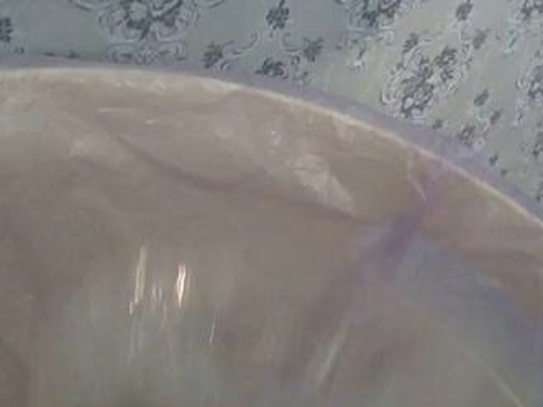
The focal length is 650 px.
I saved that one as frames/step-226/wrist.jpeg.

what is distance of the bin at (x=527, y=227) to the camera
7.2 inches.
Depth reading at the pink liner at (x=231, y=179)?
8.1 inches.
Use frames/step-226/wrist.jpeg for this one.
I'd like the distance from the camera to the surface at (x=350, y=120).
7.6 inches.
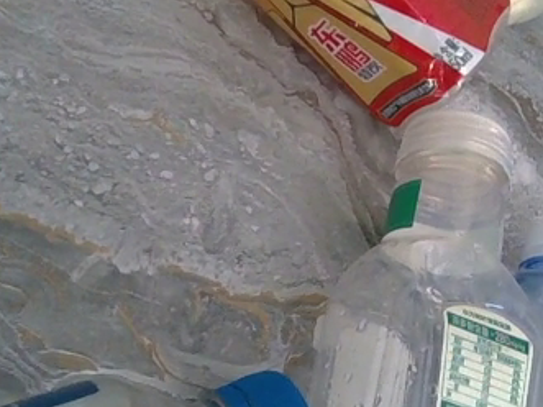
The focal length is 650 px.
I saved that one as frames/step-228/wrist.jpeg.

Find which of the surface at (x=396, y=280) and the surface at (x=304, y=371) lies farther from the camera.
The surface at (x=304, y=371).
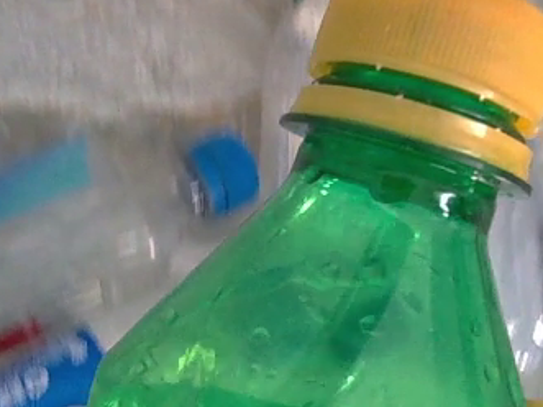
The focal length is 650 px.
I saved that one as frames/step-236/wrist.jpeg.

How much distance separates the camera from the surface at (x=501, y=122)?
3.0 inches.
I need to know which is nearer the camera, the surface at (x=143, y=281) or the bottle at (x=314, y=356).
The bottle at (x=314, y=356).
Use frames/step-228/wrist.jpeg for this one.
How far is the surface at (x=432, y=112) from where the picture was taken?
9.2 inches.
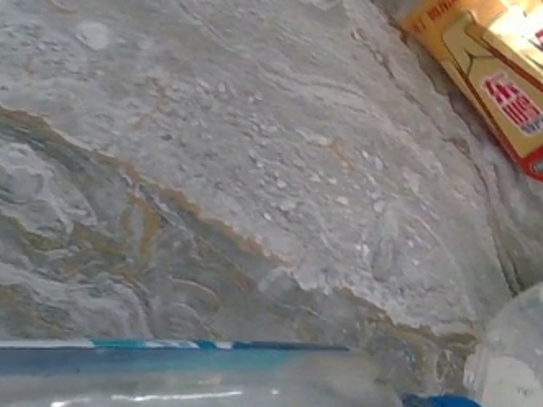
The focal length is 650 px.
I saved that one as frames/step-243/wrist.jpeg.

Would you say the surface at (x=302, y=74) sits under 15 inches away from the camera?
Yes.
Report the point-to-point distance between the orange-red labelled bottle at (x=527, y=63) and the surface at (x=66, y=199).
6.5 inches.
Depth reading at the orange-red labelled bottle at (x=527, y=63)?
9.1 inches.
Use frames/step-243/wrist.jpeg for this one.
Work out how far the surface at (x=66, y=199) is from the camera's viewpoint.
7.2 inches.
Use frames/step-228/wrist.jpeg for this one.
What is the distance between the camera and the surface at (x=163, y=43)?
9.2 inches.
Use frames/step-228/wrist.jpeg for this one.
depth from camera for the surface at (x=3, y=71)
8.1 inches.
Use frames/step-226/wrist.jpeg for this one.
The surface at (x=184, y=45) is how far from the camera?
10.5 inches.
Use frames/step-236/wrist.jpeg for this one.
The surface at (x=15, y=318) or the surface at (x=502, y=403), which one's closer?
The surface at (x=502, y=403).
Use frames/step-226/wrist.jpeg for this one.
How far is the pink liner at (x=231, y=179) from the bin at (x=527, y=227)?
3.5 inches.
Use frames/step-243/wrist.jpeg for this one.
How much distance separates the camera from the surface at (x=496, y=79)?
9.5 inches.
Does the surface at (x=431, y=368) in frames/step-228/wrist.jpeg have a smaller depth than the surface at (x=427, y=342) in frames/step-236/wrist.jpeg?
No.
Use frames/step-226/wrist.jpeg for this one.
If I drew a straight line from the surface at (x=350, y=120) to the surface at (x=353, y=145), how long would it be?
0.3 inches.
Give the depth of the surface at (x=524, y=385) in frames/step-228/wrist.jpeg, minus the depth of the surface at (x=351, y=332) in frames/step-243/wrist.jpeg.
-1.2 inches.
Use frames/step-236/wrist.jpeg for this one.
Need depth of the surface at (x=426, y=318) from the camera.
2.8 inches.
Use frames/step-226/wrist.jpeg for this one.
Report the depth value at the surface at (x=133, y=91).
7.2 inches.
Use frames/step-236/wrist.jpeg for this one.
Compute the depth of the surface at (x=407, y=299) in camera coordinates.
2.8 inches.
